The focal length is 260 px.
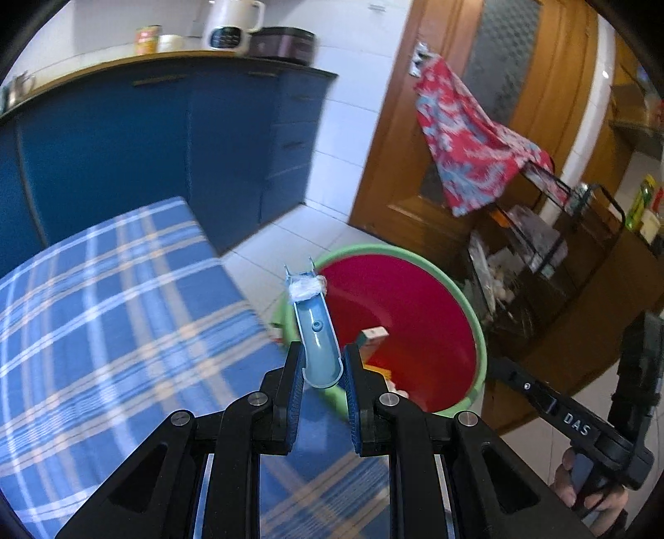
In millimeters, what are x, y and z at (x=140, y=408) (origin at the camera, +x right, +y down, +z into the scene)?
(-133, 90, 131)

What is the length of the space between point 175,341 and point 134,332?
0.042 meters

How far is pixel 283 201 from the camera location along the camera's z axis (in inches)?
49.16

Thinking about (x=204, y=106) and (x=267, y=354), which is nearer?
(x=267, y=354)

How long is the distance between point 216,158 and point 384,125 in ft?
2.448

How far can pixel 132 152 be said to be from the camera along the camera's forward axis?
43.0cm

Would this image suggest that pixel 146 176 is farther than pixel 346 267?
Yes

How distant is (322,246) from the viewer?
1.237 m

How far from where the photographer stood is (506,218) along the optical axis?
0.677 meters

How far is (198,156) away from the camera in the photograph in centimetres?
63.8

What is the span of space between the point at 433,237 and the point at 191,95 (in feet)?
3.894

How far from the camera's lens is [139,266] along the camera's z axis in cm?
21.9

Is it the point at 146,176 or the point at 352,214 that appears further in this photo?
the point at 352,214

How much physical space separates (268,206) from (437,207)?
0.806 metres

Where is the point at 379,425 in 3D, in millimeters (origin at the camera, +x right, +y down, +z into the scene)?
(17, 45, 71)

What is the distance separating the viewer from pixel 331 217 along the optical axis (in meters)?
1.427

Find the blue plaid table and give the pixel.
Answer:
(104,311)

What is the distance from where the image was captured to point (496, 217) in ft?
2.319
